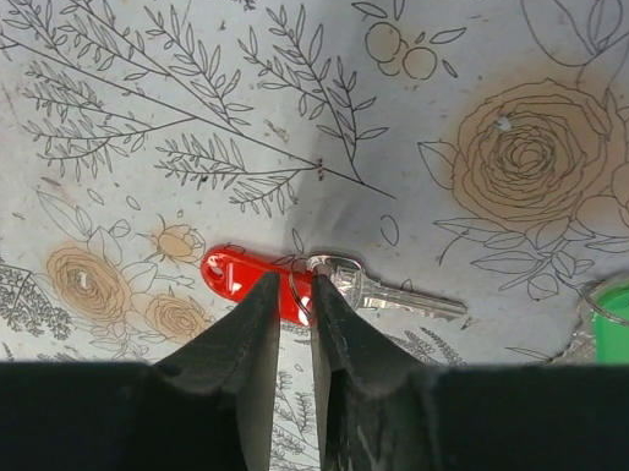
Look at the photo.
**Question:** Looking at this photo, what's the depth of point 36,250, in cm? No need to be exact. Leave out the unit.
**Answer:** 19

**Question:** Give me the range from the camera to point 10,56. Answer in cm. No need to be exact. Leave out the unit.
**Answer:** 15

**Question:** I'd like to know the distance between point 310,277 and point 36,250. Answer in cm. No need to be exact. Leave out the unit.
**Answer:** 12

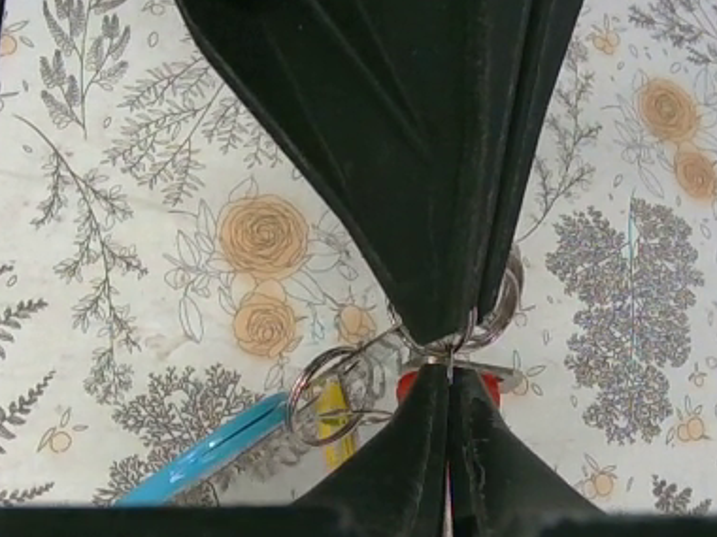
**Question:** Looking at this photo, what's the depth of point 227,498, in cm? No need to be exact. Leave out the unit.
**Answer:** 30

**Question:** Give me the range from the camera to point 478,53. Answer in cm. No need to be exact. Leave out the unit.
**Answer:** 11

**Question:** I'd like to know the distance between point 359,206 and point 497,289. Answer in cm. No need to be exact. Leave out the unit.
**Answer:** 3

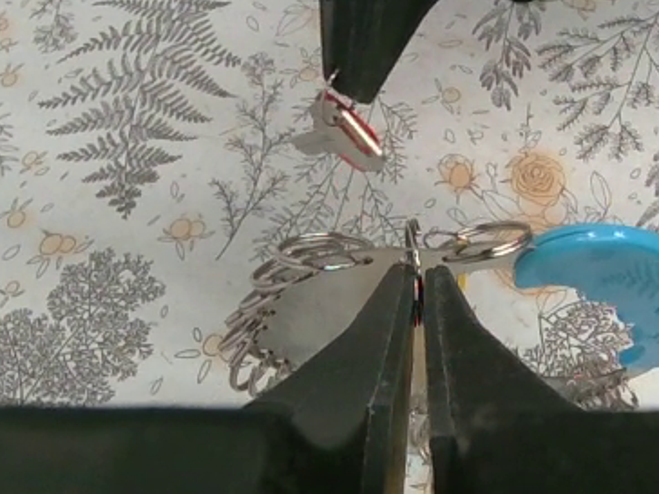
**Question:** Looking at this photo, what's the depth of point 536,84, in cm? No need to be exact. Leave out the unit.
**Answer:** 35

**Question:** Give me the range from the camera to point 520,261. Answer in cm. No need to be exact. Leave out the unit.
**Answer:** 16

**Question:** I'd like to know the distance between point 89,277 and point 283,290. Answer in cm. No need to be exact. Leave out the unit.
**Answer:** 19

